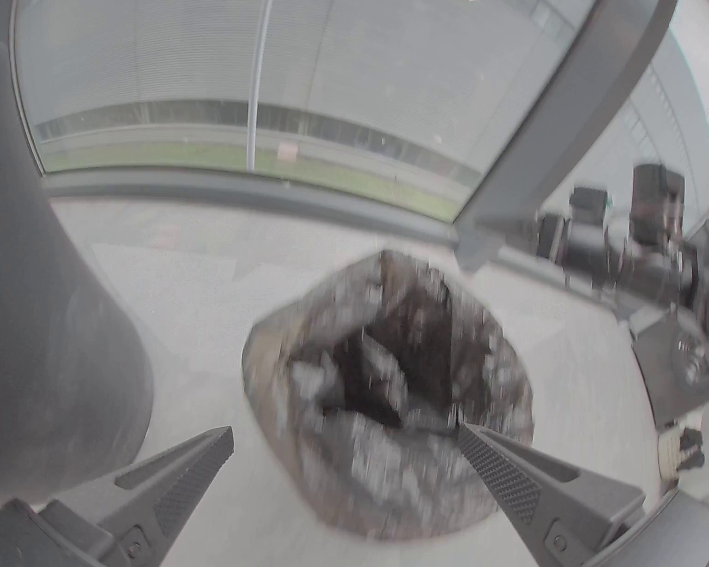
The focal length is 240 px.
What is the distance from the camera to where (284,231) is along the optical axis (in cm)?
53.1

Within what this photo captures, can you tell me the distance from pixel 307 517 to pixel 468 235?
0.714 m

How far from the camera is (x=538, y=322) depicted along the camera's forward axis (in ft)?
2.205

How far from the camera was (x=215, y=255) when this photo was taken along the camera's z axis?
17.30 inches

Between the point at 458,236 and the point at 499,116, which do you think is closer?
the point at 499,116

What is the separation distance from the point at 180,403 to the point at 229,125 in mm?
565

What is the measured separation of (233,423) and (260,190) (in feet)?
1.618

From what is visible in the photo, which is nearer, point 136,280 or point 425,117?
point 136,280

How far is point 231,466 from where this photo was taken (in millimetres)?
251

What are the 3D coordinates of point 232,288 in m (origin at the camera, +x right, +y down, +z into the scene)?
(-0.225, 0.006, 0.411)

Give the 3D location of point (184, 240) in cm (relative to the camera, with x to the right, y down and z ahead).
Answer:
(-35.5, -9.8, 43.4)

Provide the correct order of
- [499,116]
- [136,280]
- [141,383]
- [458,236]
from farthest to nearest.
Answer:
1. [458,236]
2. [499,116]
3. [136,280]
4. [141,383]

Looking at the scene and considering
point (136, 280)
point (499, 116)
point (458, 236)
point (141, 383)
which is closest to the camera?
point (141, 383)

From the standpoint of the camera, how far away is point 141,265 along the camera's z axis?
0.369 m

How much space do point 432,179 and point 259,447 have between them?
0.693 metres

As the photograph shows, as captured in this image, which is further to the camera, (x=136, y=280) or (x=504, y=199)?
(x=504, y=199)

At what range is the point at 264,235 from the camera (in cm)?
50.7

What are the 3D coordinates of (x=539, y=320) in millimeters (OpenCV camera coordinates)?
(624, 108, 683)

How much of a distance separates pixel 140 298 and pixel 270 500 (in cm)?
39.9

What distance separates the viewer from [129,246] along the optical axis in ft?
1.252

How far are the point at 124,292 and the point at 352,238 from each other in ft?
1.645

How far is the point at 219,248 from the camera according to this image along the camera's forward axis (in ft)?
1.480

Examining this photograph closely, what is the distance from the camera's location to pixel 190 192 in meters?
0.482
